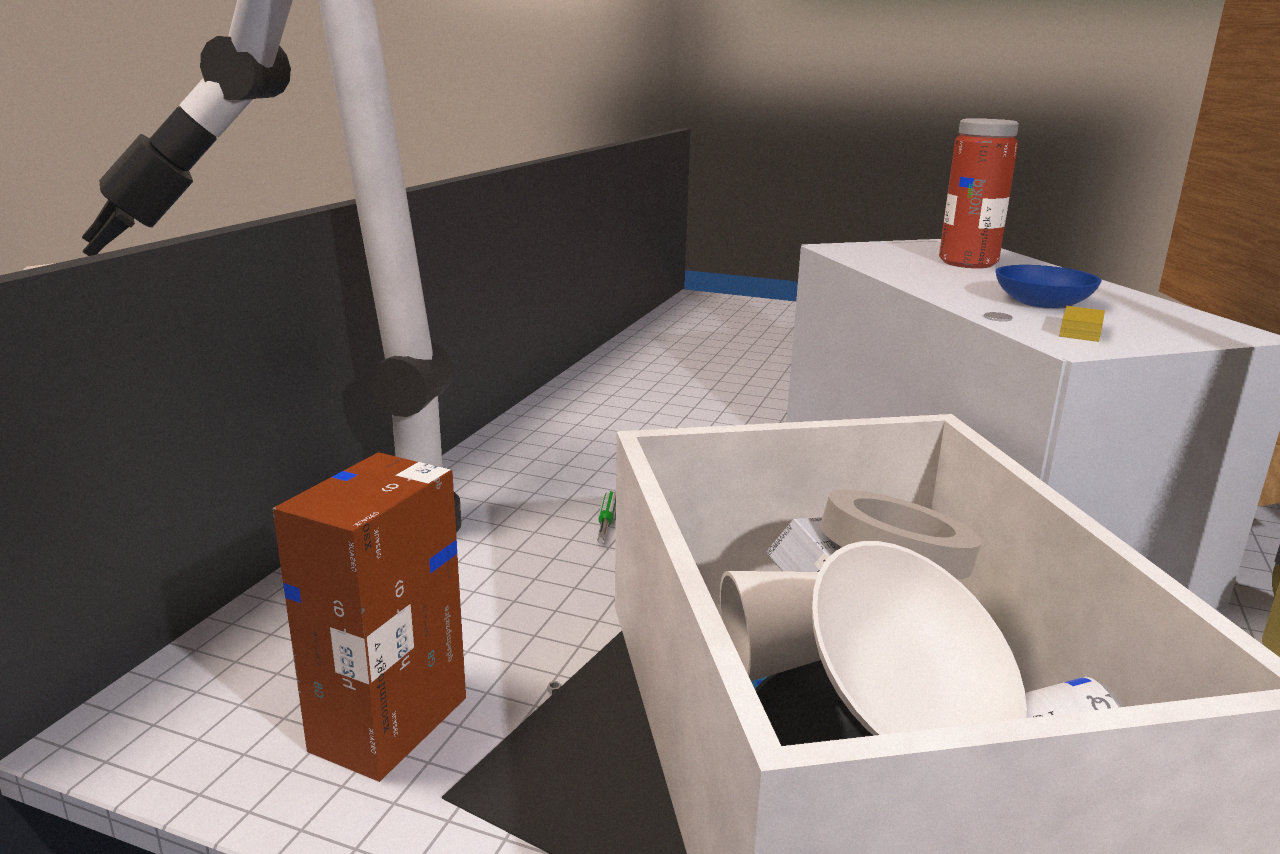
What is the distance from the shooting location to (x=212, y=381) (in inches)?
30.78

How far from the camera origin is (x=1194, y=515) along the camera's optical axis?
80.5cm

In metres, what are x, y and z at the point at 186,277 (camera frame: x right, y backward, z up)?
(-0.356, -0.740, 0.117)

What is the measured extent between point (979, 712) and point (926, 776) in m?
0.111

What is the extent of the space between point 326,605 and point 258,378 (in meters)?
0.311

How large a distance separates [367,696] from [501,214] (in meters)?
0.733

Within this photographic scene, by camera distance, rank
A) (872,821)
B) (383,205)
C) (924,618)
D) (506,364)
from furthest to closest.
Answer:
(506,364)
(383,205)
(924,618)
(872,821)

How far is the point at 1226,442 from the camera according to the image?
784 millimetres

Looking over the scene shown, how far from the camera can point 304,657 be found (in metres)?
0.629

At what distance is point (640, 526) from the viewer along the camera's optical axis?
691mm

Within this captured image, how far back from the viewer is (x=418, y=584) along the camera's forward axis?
63.8 centimetres

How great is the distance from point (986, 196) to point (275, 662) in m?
0.810

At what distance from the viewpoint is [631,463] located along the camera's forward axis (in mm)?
721

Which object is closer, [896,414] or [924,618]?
[924,618]

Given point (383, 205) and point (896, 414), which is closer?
point (383, 205)

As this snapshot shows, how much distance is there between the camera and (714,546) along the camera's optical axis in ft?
2.702

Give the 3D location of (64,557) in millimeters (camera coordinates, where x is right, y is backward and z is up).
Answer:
(-412, -675, -93)

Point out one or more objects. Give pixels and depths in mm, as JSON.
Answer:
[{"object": "jar", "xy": [978, 192], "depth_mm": 976}, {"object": "bowl", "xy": [1046, 292], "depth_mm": 832}]
